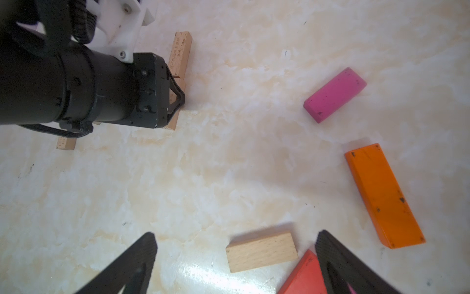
Seen from the wrist camera, the loose plain block at x=262, y=251 is offset from the fingertips by 3.1 cm right.
Seen from the wrist camera, the magenta block at x=334, y=93 is offset from the fingertips by 11.4 cm right.
Seen from the wrist camera, the red block at x=302, y=275 is offset from the fingertips by 6.9 cm right.
Seen from the wrist camera, the orange block at x=383, y=196 is offset from the fingertips by 14.6 cm right.
The distance from the camera to the orange block at x=383, y=196 is 16.0 cm.
The magenta block at x=334, y=93 lies ahead of the gripper tips, along the gripper axis, by 13.2 cm.
In the camera picture, the vertical way to aim at the red block at x=302, y=275 is down.
